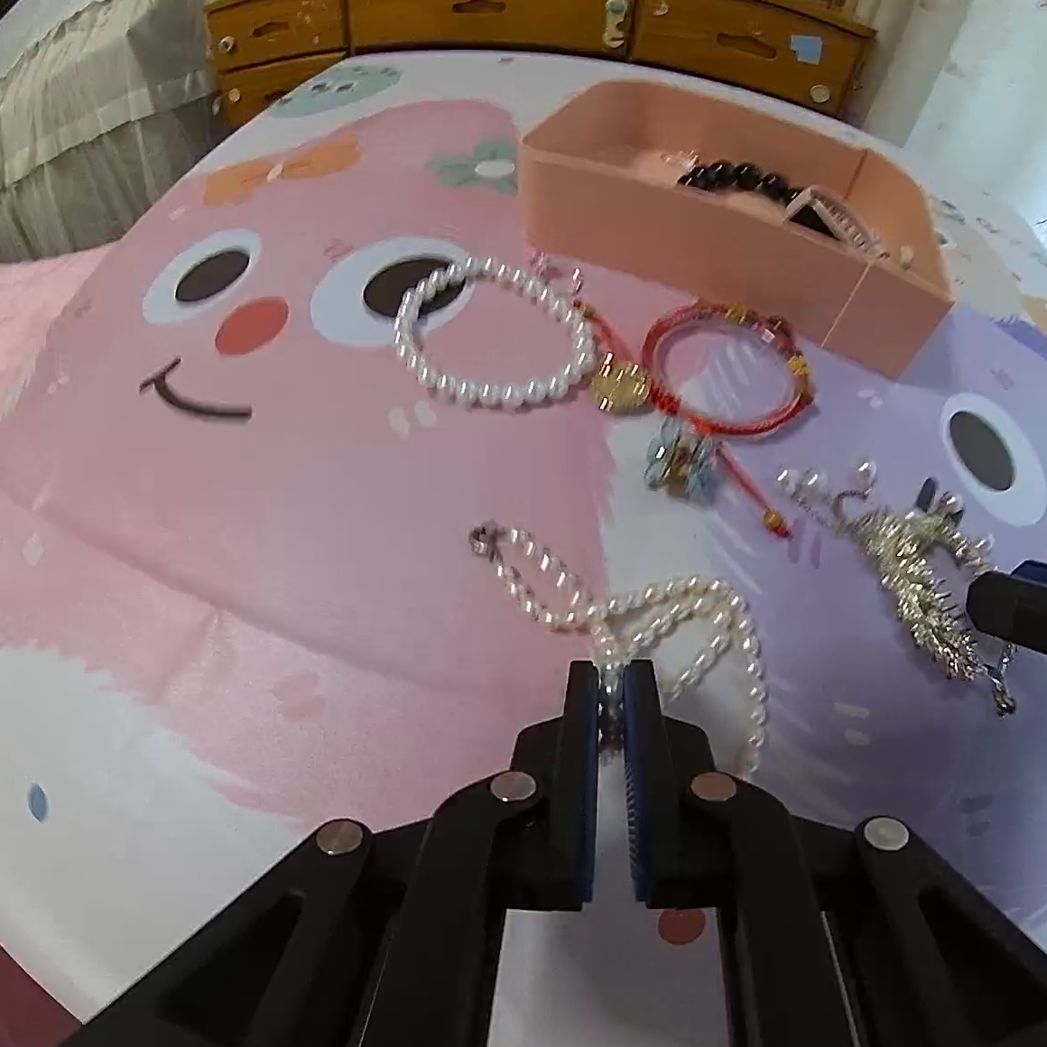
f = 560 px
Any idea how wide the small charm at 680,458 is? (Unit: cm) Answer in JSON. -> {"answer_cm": 2.2}
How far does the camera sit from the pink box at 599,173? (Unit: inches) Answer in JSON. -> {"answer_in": 6.7}
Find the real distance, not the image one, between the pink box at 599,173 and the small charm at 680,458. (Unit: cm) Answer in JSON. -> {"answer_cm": 11.2}
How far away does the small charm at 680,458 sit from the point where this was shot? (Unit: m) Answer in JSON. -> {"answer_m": 0.159}
